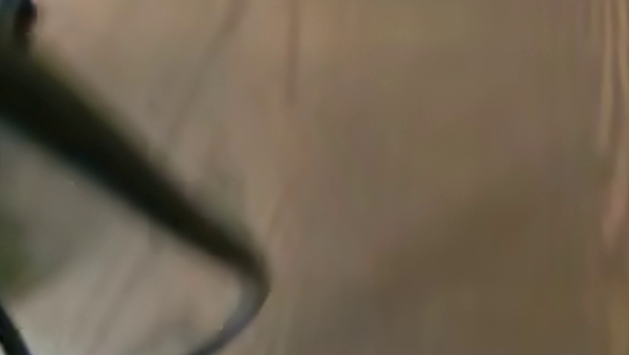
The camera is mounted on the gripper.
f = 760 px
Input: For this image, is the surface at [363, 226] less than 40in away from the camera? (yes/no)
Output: yes
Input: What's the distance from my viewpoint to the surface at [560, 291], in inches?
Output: Somewhere near 15.9in.
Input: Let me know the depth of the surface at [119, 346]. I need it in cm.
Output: Approximately 38.7cm.
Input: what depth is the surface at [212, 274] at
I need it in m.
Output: 0.413m, roughly.
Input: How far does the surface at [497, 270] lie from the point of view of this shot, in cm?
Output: About 41.1cm.
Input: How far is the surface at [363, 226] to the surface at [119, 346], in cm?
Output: 15.0cm
